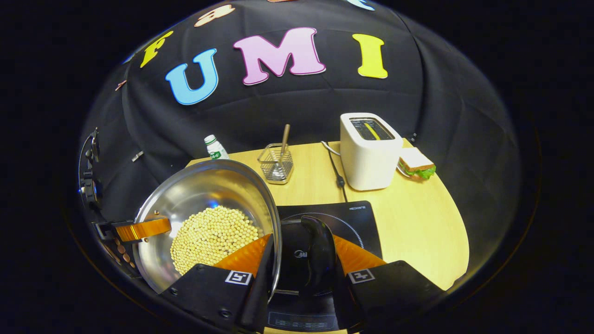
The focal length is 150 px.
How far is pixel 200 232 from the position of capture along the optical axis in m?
0.179

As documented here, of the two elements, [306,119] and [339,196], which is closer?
[339,196]

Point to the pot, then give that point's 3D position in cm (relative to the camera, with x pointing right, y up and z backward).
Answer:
(204, 194), at (-15.7, -4.5, -21.2)

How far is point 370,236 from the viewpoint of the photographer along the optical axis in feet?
0.767

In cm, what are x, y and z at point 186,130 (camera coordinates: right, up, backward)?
(-65.9, 27.5, -66.2)

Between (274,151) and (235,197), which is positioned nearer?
(235,197)

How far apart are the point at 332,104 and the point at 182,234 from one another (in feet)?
2.516

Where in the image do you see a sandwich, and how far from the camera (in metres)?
(416, 163), 0.346 metres

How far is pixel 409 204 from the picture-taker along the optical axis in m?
0.305

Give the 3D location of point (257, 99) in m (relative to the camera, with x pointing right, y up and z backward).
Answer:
(-0.191, 0.385, -0.613)

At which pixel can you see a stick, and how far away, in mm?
(285, 138), 470 mm

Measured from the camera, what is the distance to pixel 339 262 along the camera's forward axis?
0.080 metres

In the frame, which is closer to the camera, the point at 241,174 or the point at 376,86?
the point at 241,174

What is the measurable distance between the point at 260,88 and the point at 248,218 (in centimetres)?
64.6

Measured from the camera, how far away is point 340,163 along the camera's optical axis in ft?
1.655

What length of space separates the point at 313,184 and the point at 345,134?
194mm

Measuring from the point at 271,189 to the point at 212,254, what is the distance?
1.064ft

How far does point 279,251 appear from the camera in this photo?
96mm

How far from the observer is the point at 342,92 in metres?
0.586

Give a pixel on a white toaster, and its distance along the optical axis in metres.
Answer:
(370, 150), 0.292 metres

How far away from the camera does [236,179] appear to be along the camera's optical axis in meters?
0.185

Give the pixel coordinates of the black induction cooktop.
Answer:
[345,218]
